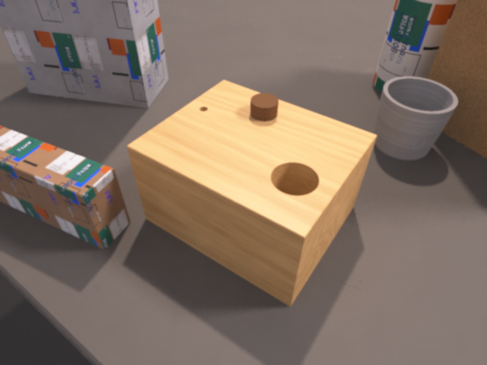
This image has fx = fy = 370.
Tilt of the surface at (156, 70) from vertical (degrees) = 0 deg
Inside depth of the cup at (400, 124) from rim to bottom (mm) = 54 mm
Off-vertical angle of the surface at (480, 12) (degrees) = 0 deg
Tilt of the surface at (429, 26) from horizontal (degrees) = 90 deg
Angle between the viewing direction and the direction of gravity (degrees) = 46 deg
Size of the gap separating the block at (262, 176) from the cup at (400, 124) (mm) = 79 mm
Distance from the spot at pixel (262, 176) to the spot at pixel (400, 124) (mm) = 174 mm
